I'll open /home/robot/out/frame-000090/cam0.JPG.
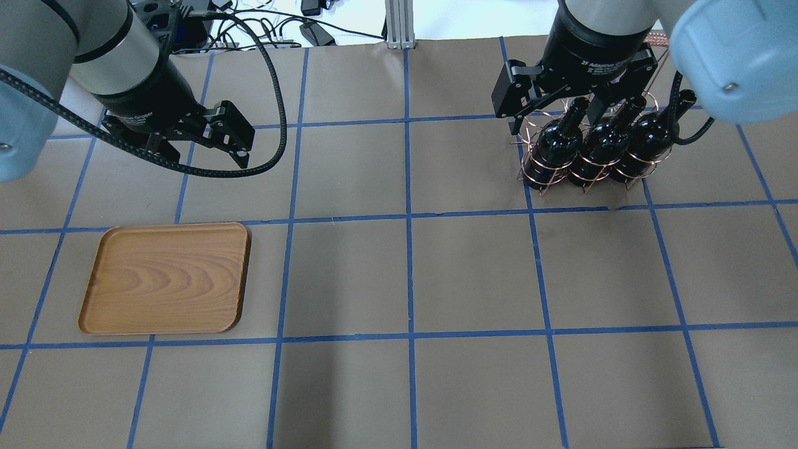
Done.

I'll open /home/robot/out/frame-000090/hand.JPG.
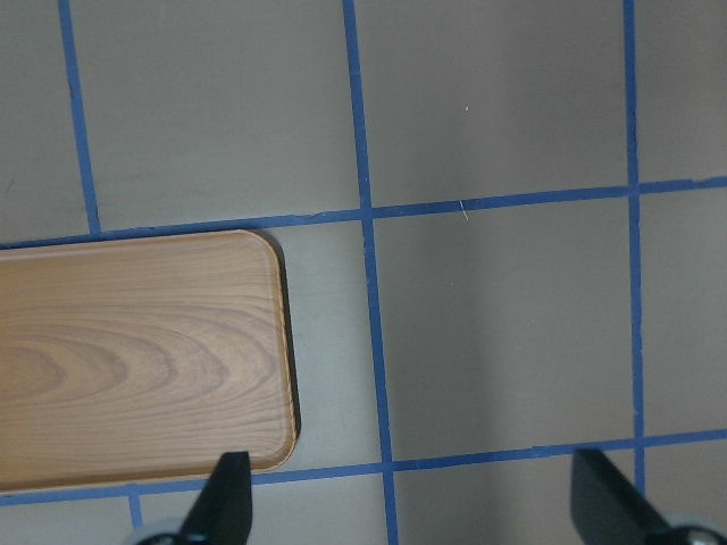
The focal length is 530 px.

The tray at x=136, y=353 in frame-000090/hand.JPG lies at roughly 48.2 cm from the camera.
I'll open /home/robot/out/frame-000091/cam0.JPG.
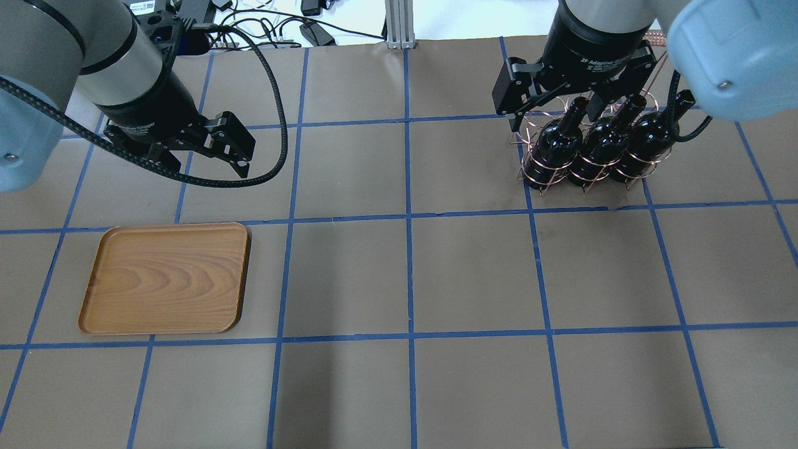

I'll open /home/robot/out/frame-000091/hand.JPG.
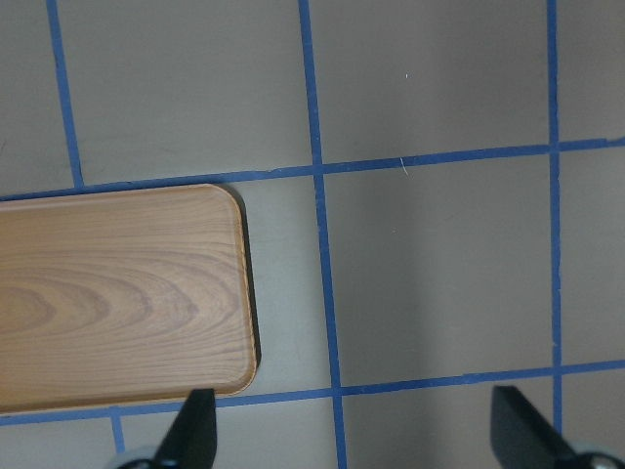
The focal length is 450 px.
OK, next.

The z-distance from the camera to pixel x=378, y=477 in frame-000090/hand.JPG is 50.2 cm.
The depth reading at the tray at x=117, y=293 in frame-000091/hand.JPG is 47.3 cm.
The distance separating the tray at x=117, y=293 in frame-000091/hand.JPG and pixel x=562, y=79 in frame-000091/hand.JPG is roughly 50.6 cm.
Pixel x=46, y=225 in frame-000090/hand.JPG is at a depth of 47.0 cm.
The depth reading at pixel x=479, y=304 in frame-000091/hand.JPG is 48.2 cm.
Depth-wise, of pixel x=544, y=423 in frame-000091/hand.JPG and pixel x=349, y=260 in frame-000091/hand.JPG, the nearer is pixel x=544, y=423 in frame-000091/hand.JPG.
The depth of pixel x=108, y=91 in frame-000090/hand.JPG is 45.8 cm.
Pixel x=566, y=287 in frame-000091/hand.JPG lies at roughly 48.1 cm from the camera.
